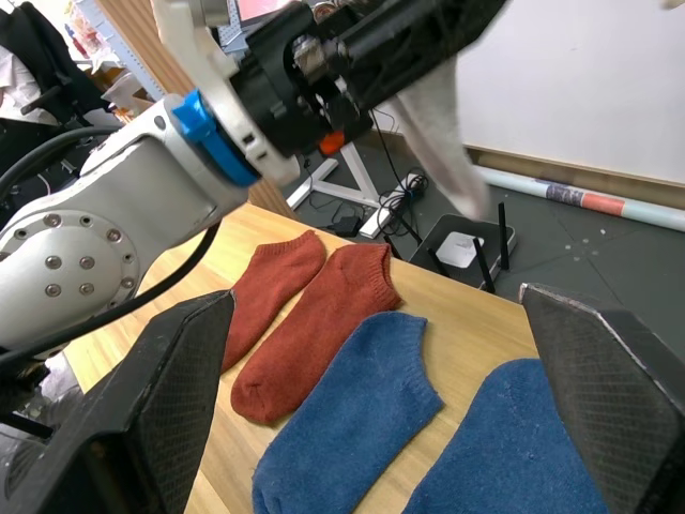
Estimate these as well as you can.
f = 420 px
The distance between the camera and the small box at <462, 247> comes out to 1104 mm.
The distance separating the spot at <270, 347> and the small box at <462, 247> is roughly 832 mm.
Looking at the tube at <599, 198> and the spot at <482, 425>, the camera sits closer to the spot at <482, 425>.
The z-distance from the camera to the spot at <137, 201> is 191 mm.
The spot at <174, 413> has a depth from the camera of 68 mm.
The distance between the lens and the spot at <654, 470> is 60 mm.
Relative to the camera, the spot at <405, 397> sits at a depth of 294 mm.
